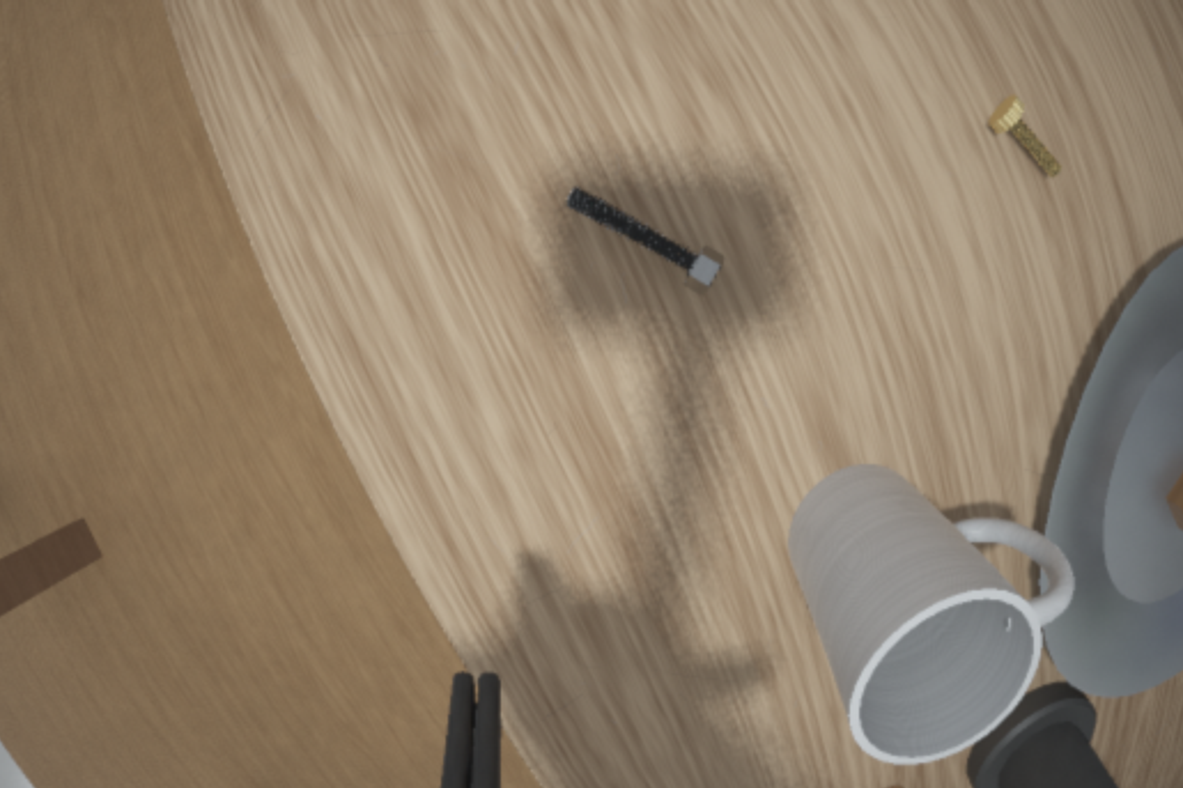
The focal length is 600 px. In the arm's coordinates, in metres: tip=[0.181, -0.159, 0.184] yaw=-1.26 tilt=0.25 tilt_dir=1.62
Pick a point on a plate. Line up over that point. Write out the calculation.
Plate: at (1140, 472)
Going straight down, the gripper lands at: (555, 524)
Offset right in the picture ≈ 0.307 m
Offset up in the picture ≈ 0.038 m
Picture right, in the arm's axes = (cos(yaw), sin(yaw)) = (cos(-1.26), sin(-1.26)) = (0.306, -0.952)
Picture up, in the arm's axes = (-sin(yaw), cos(yaw)) = (0.952, 0.306)
Move = offset right × picture right + offset up × picture up = 0.307 × (0.306, -0.952) + 0.038 × (0.952, 0.306) = (0.130, -0.281) m
New position = tip + move = (0.181, -0.159) + (0.130, -0.281) = (0.311, -0.440) m
Distance to move = √(0.130² + (-0.281)²) = 0.310 m
Lined up to begin with (within 0.02 m)? 0.310 ≥ 0.02, so no
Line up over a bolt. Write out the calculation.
Bolt: at (639, 235)
Going straight down, the gripper lands at: (555, 524)
Offset right in the picture ≈ 0.033 m
Offset up in the picture ≈ 0.125 m
Picture right, in the arm's axes = (cos(yaw), sin(yaw)) = (cos(-1.26), sin(-1.26)) = (0.306, -0.952)
Picture up, in the arm's axes = (-sin(yaw), cos(yaw)) = (0.952, 0.306)
Move = offset right × picture right + offset up × picture up = 0.033 × (0.306, -0.952) + 0.125 × (0.952, 0.306) = (0.129, 0.007) m
New position = tip + move = (0.181, -0.159) + (0.129, 0.007) = (0.310, -0.152) m
Distance to move = √(0.129² + 0.007²) = 0.129 m
Lined up to begin with (within 0.02 m)? 0.129 ≥ 0.02, so no
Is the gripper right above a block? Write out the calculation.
Block: at (1179, 497)
Going straight down, the gripper lands at: (555, 524)
Offset right in the picture ≈ 0.340 m
Offset up in the picture ≈ 0.027 m
Picture right, in the arm's axes = (cos(yaw), sin(yaw)) = (cos(-1.26), sin(-1.26)) = (0.306, -0.952)
Picture up, in the arm's axes = (-sin(yaw), cos(yaw)) = (0.952, 0.306)
Move = offset right × picture right + offset up × picture up = 0.340 × (0.306, -0.952) + 0.027 × (0.952, 0.306) = (0.130, -0.315) m
New position = tip + move = (0.181, -0.159) + (0.130, -0.315) = (0.311, -0.474) m
Distance to move = √(0.130² + (-0.315)²) = 0.341 m
Lined up (within 0.02 m)? 0.341 ≥ 0.02, so no
